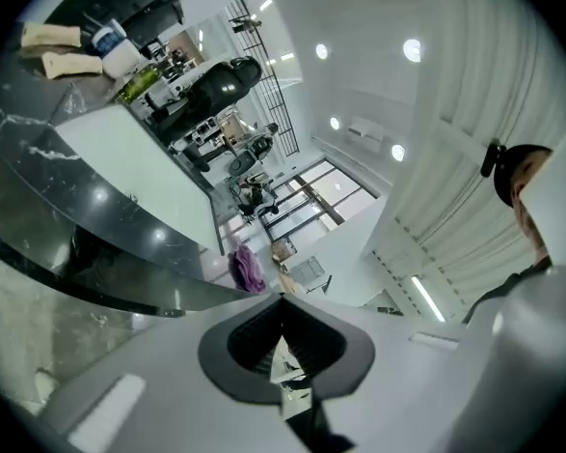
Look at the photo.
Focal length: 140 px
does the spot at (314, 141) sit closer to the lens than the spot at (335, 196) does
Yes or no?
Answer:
no
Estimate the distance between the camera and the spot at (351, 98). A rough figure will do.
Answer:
3.7 metres
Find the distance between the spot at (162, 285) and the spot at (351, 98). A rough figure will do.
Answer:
6.2 metres
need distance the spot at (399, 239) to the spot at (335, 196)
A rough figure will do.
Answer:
3.4 metres
